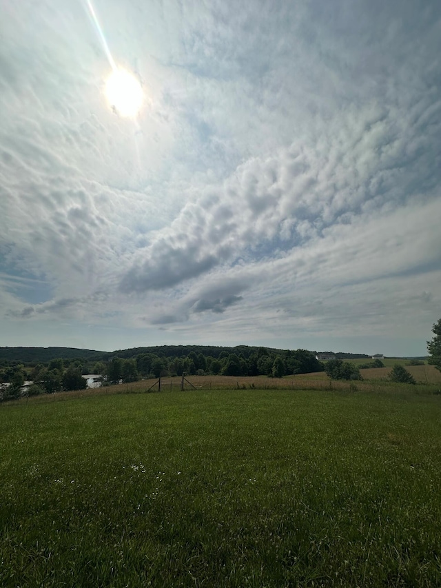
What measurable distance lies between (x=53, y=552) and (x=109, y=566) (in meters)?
1.25

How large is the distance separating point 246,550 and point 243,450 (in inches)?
249

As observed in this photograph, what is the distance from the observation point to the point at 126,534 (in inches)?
207

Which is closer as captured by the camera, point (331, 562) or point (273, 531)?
point (331, 562)

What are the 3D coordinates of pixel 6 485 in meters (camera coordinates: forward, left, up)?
(7.39, 6.48, -5.80)

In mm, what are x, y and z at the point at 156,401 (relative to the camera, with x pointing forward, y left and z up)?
(28906, 7634, -12737)

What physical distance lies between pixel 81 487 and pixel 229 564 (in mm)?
5201

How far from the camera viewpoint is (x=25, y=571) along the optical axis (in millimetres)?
4168

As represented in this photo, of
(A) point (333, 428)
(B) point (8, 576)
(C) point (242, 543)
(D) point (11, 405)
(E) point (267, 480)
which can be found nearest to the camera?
(B) point (8, 576)

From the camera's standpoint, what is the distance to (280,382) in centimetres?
4862

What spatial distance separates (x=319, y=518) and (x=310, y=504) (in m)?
0.73

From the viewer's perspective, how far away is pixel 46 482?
765 centimetres

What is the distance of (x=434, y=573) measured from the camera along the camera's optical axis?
423cm

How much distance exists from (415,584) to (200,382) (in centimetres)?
5558

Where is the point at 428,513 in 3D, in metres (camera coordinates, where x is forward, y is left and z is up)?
(5.99, -5.12, -5.40)

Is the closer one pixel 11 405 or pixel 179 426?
pixel 179 426

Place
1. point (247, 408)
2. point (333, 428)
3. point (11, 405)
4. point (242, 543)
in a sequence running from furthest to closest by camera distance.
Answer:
point (11, 405) → point (247, 408) → point (333, 428) → point (242, 543)

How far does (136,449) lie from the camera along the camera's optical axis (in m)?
11.1

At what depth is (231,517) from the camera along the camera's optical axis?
5.88m

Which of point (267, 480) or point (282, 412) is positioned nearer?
point (267, 480)

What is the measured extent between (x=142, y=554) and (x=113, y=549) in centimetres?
61

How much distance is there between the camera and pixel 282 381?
5178 cm

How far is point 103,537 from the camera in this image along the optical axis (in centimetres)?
520
